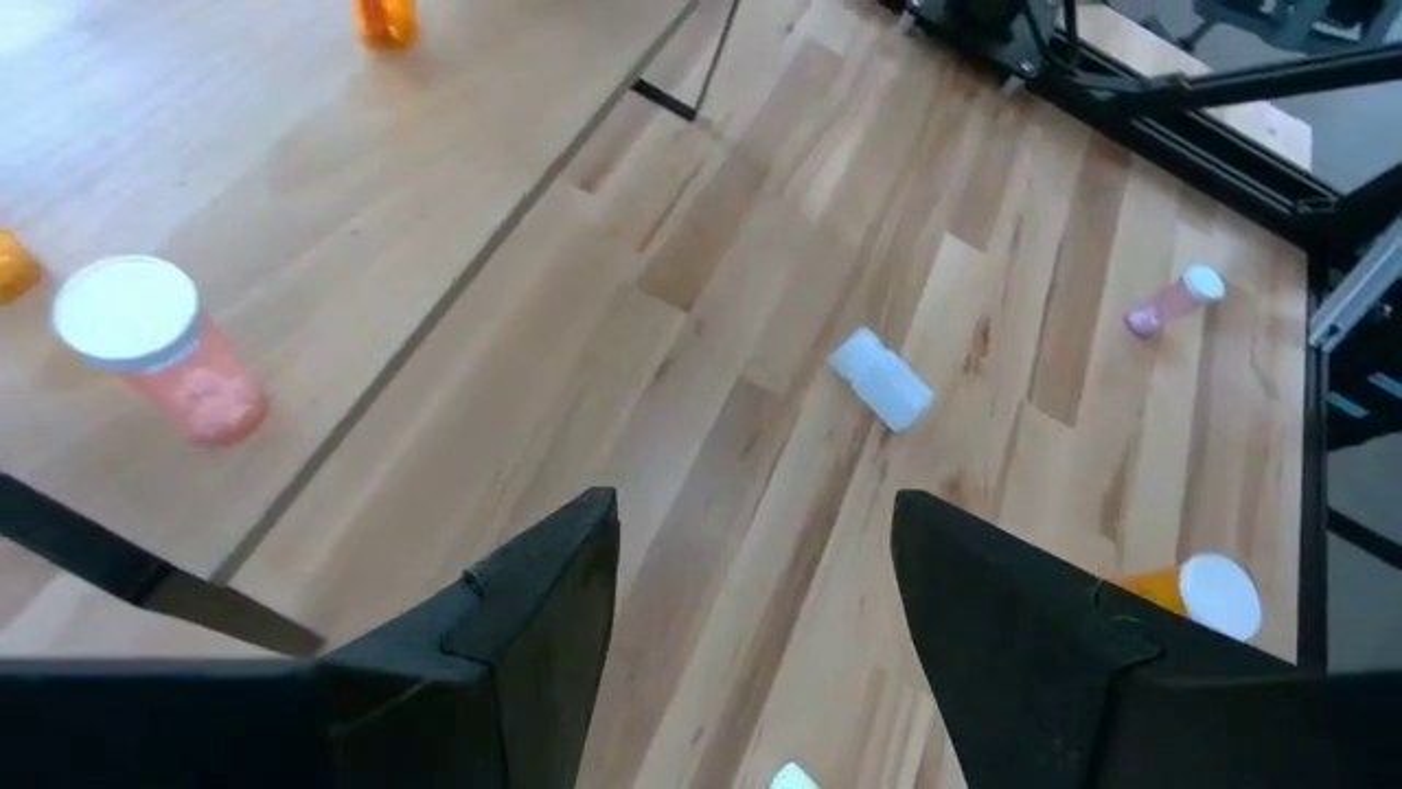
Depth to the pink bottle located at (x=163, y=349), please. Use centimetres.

15.4 centimetres

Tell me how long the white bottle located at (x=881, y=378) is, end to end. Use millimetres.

63 millimetres

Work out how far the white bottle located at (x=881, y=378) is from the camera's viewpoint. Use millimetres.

424 millimetres

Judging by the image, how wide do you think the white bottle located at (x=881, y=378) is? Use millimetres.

34 millimetres

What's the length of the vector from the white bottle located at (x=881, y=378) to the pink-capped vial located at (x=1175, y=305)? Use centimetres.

24.8 centimetres

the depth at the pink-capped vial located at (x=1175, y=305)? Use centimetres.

50.2 centimetres

